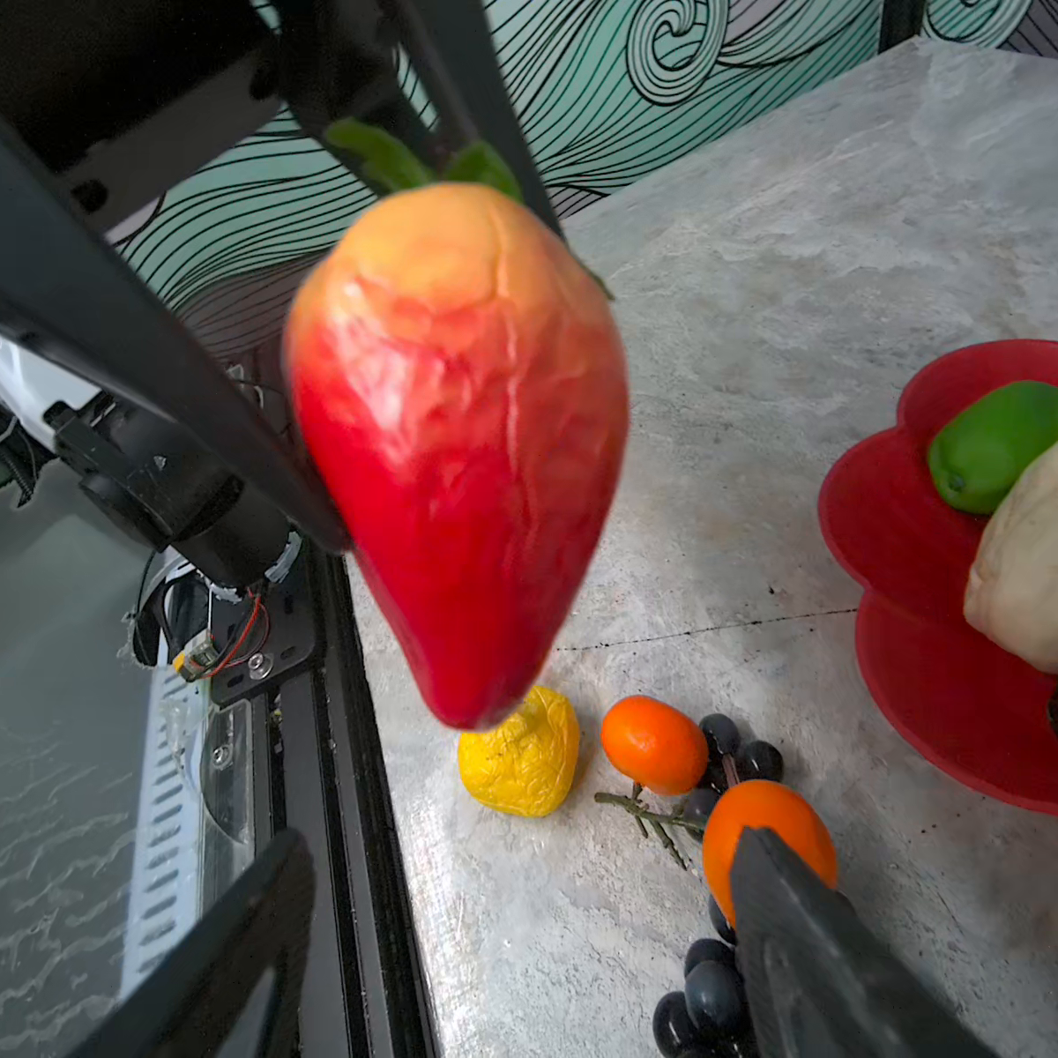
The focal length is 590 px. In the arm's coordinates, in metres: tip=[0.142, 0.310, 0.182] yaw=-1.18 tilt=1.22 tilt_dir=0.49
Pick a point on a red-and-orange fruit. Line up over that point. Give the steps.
Red-and-orange fruit: at (455, 456)
Going straight down, the gripper lands at: (643, 993)
Error right in the picture ~ 0.008 m (measured in the arm's xy plane; from this camera angle, the point appears left of the landing spot)
Error up in the picture ~ 0.028 m
Picture right, in the arm's axes = (cos(yaw), sin(yaw)) = (cos(-1.18), sin(-1.18)) = (0.381, -0.925)
Picture up, in the arm's axes = (-sin(yaw), cos(yaw)) = (0.925, 0.381)
Move = error right * picture right + error up * picture up = 0.008 * (0.381, -0.925) + 0.028 * (0.925, 0.381) = (0.029, 0.003) m
New position = tip + move = (0.142, 0.310) + (0.029, 0.003) = (0.171, 0.313) m
Distance to move = sqrt(0.029**2 + 0.003**2) = 0.029 m
Lined up before the move (within 0.02 m)? 0.029 >= 0.02, so no
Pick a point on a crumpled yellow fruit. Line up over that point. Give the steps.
Crumpled yellow fruit: at (519, 754)
Going straight down, the gripper lands at: (643, 993)
Error right in the picture ~ -0.034 m
Error up in the picture ~ 0.071 m
Picture right, in the arm's axes = (cos(yaw), sin(yaw)) = (cos(-1.18), sin(-1.18)) = (0.381, -0.925)
Picture up, in the arm's axes = (-sin(yaw), cos(yaw)) = (0.925, 0.381)
Move = error right * picture right + error up * picture up = -0.034 * (0.381, -0.925) + 0.071 * (0.925, 0.381) = (0.053, 0.059) m
New position = tip + move = (0.142, 0.310) + (0.053, 0.059) = (0.195, 0.369) m
Distance to move = sqrt(0.053**2 + 0.059**2) = 0.079 m
Lined up before the move (within 0.02 m)? 0.079 >= 0.02, so no
